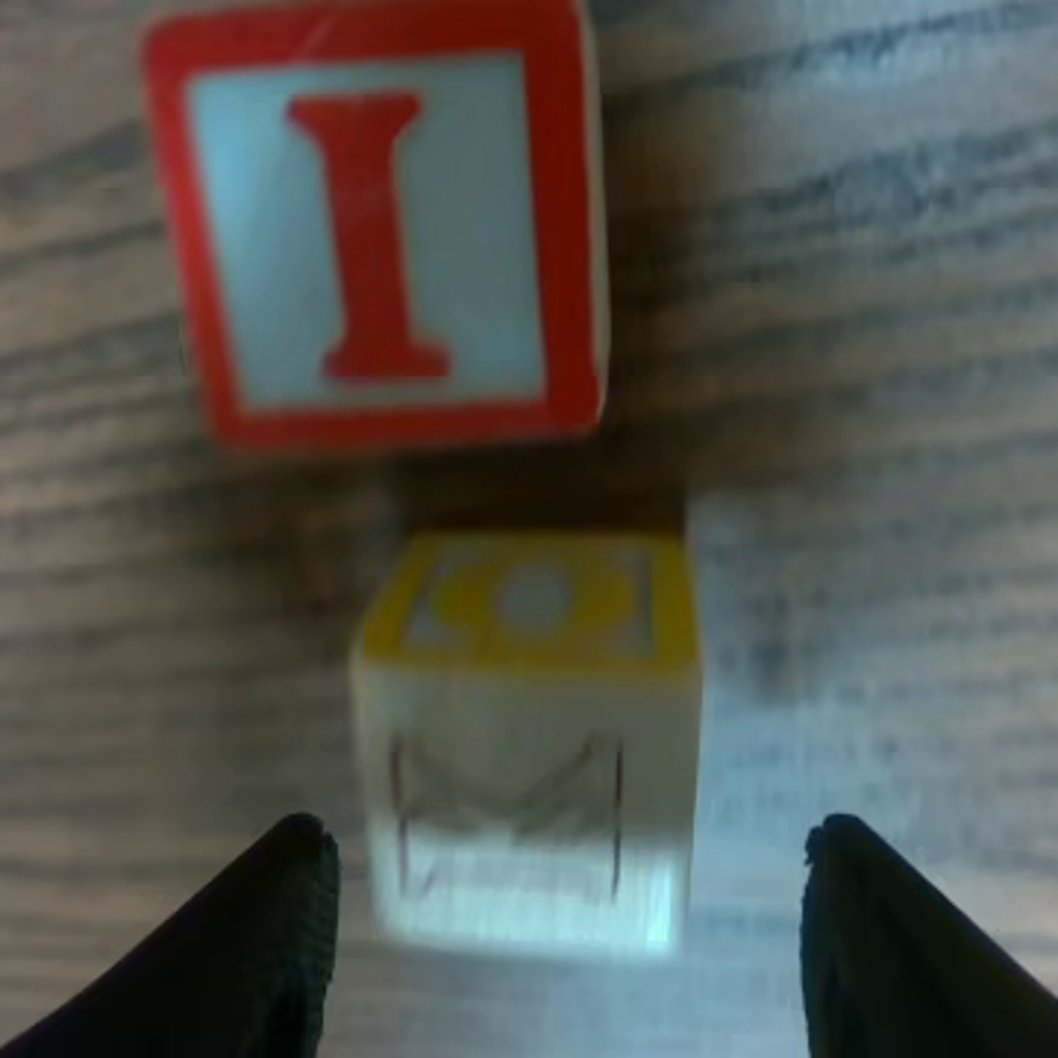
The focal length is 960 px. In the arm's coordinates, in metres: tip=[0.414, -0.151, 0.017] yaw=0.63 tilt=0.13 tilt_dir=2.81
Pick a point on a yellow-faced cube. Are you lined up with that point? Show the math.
Yellow-faced cube: at (530, 659)
Going straight down, the gripper lands at: (546, 869)
Error right in the image: about 0.000 m
Error up in the image: about 0.027 m
Image right, in the arm's axes = (cos(yaw), sin(yaw)) = (cos(0.63), sin(0.63)) = (0.808, 0.589)
Image up, in the arm's axes = (-sin(yaw), cos(yaw)) = (-0.589, 0.808)
Move = error right * image right + error up * image up = 0.000 * (0.808, 0.589) + 0.027 * (-0.589, 0.808) = (-0.016, 0.022) m
New position = tip + move = (0.414, -0.151) + (-0.016, 0.022) = (0.398, -0.129) m
Length of the move = sqrt((-0.016)^2 + 0.022^2) = 0.027 m
Lined up (within 0.02 m)? 0.027 >= 0.02, so no
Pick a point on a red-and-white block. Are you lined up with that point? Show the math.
Red-and-white block: at (371, 121)
Going straight down, the gripper lands at: (546, 869)
Error right in the image: about -0.011 m
Error up in the image: about 0.068 m
Image right, in the arm's axes = (cos(yaw), sin(yaw)) = (cos(0.63), sin(0.63)) = (0.808, 0.589)
Image up, in the arm's axes = (-sin(yaw), cos(yaw)) = (-0.589, 0.808)
Move = error right * image right + error up * image up = -0.011 * (0.808, 0.589) + 0.068 * (-0.589, 0.808) = (-0.049, 0.048) m
New position = tip + move = (0.414, -0.151) + (-0.049, 0.048) = (0.365, -0.103) m
Length of the move = sqrt((-0.049)^2 + 0.048^2) = 0.069 m
Lined up (within 0.02 m)? 0.069 >= 0.02, so no
